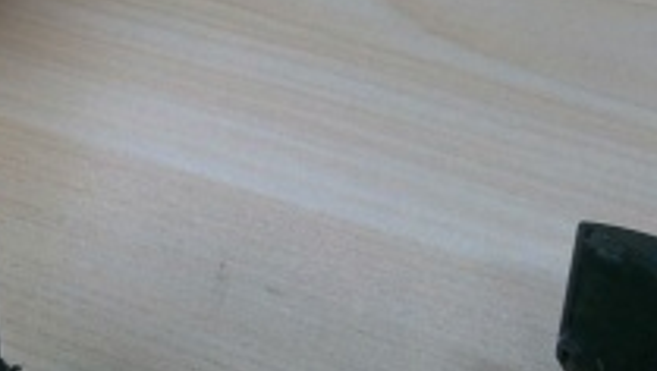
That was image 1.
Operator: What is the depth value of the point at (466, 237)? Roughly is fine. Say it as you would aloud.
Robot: thirteen centimetres
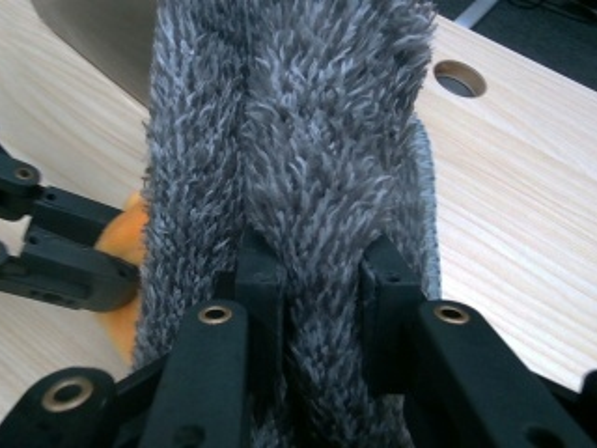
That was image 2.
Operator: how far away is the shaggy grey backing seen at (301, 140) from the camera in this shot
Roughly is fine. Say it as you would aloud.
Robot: eight centimetres
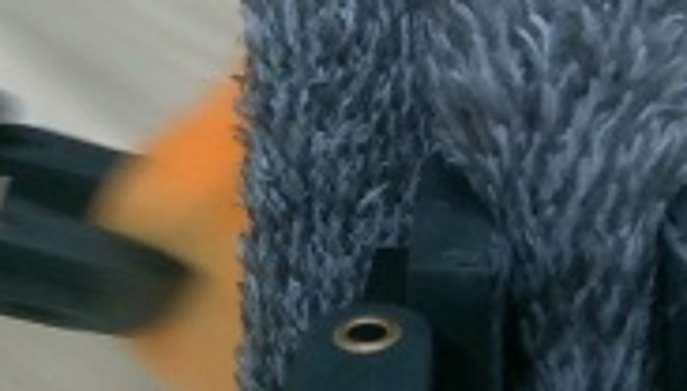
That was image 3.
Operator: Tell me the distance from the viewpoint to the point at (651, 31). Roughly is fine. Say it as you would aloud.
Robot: eight centimetres
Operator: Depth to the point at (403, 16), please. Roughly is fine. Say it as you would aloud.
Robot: nine centimetres
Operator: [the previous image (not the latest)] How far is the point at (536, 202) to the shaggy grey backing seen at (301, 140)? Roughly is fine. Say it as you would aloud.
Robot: twenty-nine centimetres
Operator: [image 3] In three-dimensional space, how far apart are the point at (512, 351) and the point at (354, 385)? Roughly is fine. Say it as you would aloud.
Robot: two centimetres
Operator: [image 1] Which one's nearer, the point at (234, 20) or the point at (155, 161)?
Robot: the point at (155, 161)
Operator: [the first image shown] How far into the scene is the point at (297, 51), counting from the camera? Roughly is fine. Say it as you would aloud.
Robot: fifteen centimetres
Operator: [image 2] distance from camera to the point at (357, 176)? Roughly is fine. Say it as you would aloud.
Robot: eight centimetres
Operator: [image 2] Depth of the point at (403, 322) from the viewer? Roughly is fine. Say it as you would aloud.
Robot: eight centimetres
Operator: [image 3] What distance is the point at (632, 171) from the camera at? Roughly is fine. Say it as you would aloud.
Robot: eight centimetres
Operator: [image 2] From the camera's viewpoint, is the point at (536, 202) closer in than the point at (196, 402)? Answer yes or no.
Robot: no
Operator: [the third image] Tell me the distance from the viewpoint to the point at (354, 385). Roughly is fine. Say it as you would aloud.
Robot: six centimetres
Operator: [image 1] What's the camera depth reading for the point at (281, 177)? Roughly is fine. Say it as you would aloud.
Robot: thirteen centimetres
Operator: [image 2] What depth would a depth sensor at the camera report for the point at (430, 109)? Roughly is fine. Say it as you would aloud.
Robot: thirty-four centimetres
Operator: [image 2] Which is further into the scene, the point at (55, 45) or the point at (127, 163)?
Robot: the point at (55, 45)
